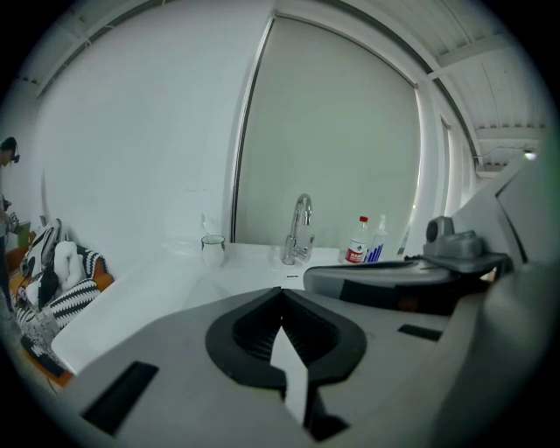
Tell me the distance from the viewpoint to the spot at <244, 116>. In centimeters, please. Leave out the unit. 53.4
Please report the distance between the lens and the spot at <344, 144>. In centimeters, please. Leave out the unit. 66.8
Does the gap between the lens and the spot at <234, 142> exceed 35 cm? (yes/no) Yes.
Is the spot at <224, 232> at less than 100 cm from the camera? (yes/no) Yes.
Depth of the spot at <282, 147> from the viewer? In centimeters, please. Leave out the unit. 60.8
